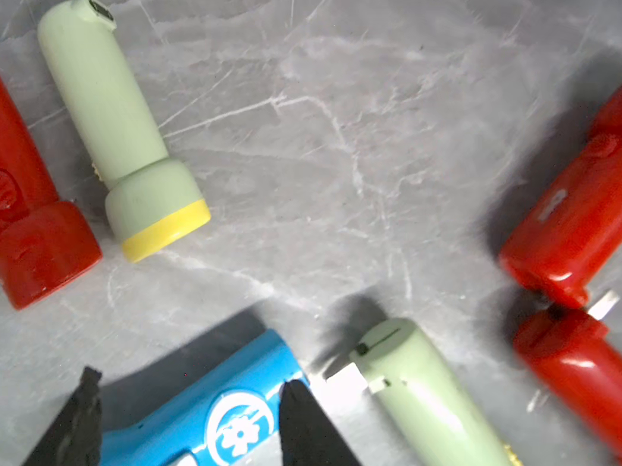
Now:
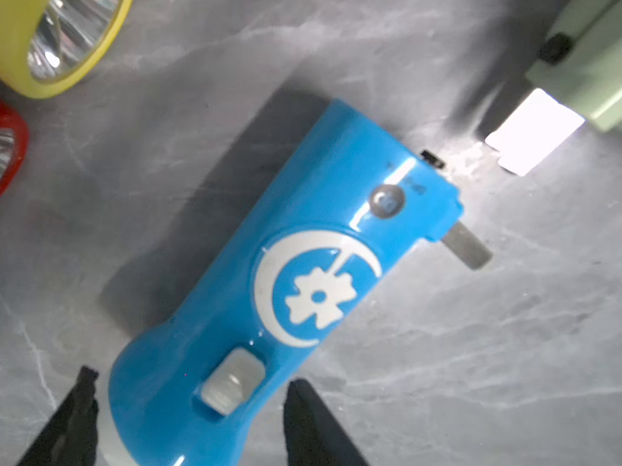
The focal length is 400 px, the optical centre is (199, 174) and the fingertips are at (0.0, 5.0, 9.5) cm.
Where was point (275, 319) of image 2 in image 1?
[214, 441]
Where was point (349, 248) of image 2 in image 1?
[263, 410]
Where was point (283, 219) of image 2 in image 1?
[236, 383]
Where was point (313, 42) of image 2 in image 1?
[266, 294]
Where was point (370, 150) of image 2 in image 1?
[287, 362]
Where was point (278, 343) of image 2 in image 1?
[209, 458]
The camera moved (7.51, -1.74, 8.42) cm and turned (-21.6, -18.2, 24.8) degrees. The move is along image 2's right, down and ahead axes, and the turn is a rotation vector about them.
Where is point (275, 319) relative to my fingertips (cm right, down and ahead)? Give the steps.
Same point in image 1: (214, 441)
Lens distortion: small
Without the rotation = (214, 441) rotated by (21.6, 18.2, -24.8) degrees = (409, 224)
Disparity in x = 409 - 275 = 134 px
Pixels from centre = 409 - 199 = 210 px
Depth = (focal length * move right - pixels from centre * move ahead) / disparity = (400 * 7.51 - 210 * 8.42) / 134 = (3004 - 1768.2) / 134 = 1235.8 / 134 = 9.2 cm
Right of the camera ≈ 1.8 cm
Down from the camera ≈ 3.1 cm
From the fingertips = (right, down, depth) - fingertips = (1.8, 3.1, 9.2) - (0.0, 5.0, 9.5) = (1.8, -1.9, -0.3) cm
Between the fingers? no
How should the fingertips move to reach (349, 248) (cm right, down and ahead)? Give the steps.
Same point in image 1: (263, 410)
Lens distortion: small
Without the rotation = (263, 410) rotated by (21.6, 18.2, -24.8) degrees = (452, 184)
Disparity in x = 452 - 349 = 103 px
Pixels from centre = 452 - 199 = 253 px
Depth = (focal length * move right - pixels from centre * move ahead) / disparity = (400 * 7.51 - 253 * 8.42) / 103 = (3004 - 2130.26) / 103 = 873.74 / 103 = 8.5 cm
Right of the camera = (x - centre x) * depth / focal length = (349 - 199) * 8.5 / 400 = 3.2 cm
Down from the camera = (y - centre y) * depth / focal length = (248 - 174) * 8.5 / 400 = 1.6 cm
From the fingertips = (right, down, depth) - fingertips = (3.2, 1.6, 8.5) - (0.0, 5.0, 9.5) = (3.2, -3.4, -1.0) cm
Between the fingers? no
